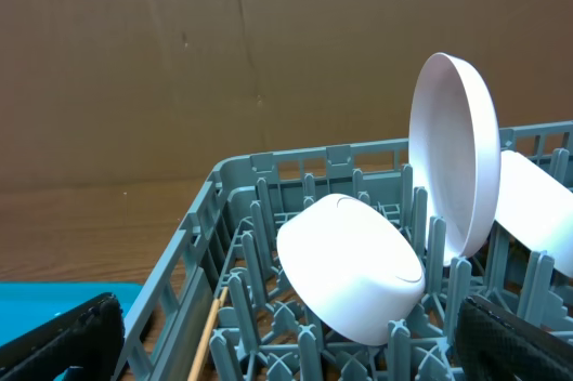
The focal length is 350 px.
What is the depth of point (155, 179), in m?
0.686
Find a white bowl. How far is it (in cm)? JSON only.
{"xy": [348, 257], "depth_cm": 22.8}
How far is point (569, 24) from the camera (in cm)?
49.5
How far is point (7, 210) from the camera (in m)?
0.662
